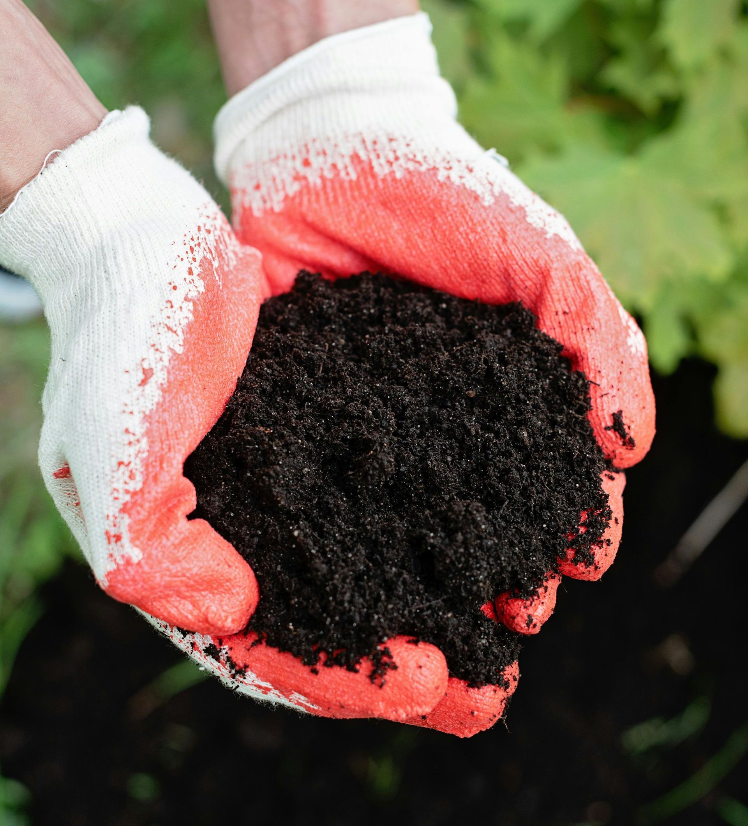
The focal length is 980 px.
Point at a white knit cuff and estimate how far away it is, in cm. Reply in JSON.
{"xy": [337, 85], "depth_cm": 34.9}
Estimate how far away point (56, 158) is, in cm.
30.2
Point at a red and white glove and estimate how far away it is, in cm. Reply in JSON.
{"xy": [428, 227], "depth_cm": 33.4}
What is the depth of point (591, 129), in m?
0.44
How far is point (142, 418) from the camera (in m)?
0.28
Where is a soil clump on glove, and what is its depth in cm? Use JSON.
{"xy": [399, 471], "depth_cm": 29.2}
